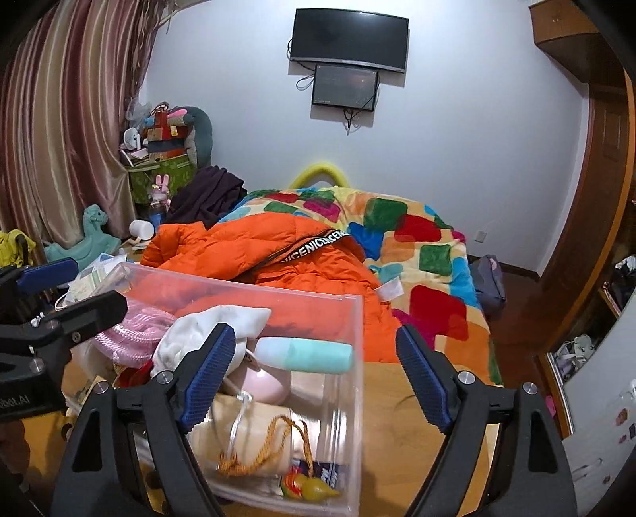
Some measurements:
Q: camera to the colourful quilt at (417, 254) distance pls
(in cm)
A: 65.0
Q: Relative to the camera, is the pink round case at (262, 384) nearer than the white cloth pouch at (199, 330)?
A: no
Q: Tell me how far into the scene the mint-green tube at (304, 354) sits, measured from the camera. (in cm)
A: 16.0
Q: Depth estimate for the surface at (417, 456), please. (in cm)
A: 15.1
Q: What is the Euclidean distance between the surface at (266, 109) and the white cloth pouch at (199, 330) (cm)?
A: 171.7
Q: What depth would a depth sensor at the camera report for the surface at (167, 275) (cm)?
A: 20.5
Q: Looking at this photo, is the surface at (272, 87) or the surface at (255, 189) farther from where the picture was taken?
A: surface at (255, 189)
